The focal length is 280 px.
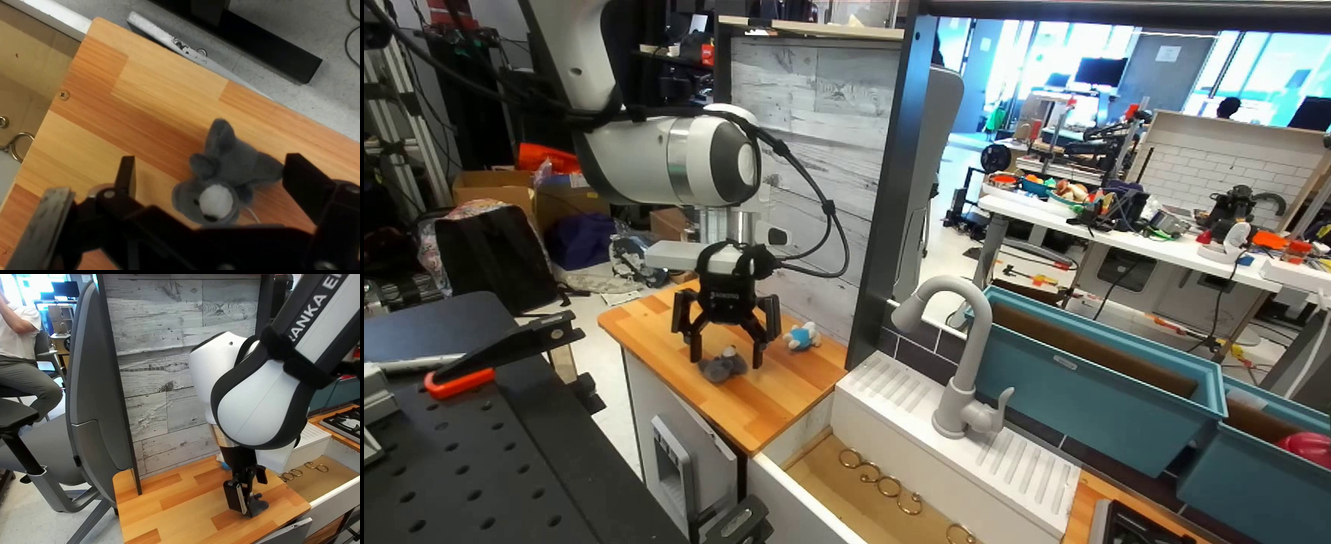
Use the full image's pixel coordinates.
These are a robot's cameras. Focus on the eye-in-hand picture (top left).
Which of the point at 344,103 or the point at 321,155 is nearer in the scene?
the point at 321,155

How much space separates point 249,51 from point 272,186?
2.216 feet

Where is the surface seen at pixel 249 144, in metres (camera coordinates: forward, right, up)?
(0.183, 0.045, -0.007)

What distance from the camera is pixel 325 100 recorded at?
768mm

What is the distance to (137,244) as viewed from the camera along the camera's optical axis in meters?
0.093

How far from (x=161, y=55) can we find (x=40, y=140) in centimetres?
11.2

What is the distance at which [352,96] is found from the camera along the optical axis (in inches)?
29.68

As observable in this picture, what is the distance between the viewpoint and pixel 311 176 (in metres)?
0.137

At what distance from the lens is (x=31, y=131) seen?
316 mm

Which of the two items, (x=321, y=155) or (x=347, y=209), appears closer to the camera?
(x=347, y=209)

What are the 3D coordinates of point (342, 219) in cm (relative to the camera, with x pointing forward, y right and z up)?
(9.3, 5.3, -2.8)

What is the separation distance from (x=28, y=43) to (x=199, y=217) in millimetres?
277

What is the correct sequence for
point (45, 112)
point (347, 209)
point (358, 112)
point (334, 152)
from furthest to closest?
point (358, 112) → point (45, 112) → point (334, 152) → point (347, 209)

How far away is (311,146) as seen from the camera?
0.630 feet

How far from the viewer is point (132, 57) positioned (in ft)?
0.661

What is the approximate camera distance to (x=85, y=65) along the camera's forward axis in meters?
0.204

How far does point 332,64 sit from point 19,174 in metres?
0.795
